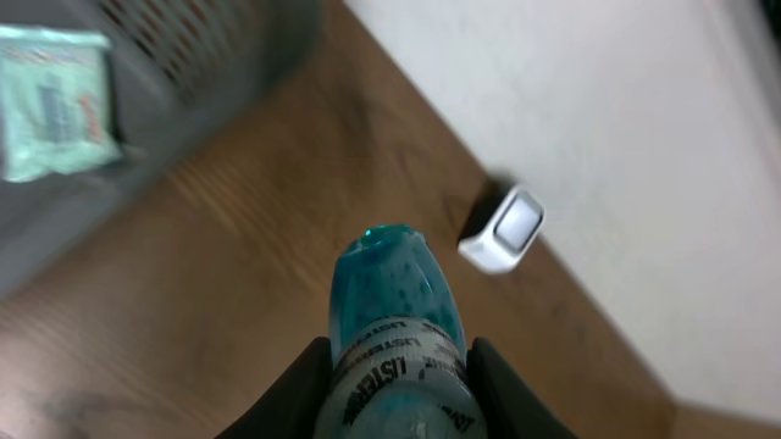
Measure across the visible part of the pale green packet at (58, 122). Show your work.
Real size ≈ 13.0 cm
Endpoints: (51, 29), (62, 174)
Size in the image = sqrt((62 - 51)^2 + (174 - 29)^2) = 145 px
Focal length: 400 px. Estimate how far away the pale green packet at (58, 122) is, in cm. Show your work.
Distance = focal length * real size / size in the image = 400 * 13.0 / 145 = 35.9 cm
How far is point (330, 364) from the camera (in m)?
0.091
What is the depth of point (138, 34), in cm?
38.9
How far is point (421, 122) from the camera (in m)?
0.626
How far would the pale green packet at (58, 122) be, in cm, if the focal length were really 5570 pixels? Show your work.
Distance = focal length * real size / size in the image = 5570 * 13.0 / 145 = 499.4 cm
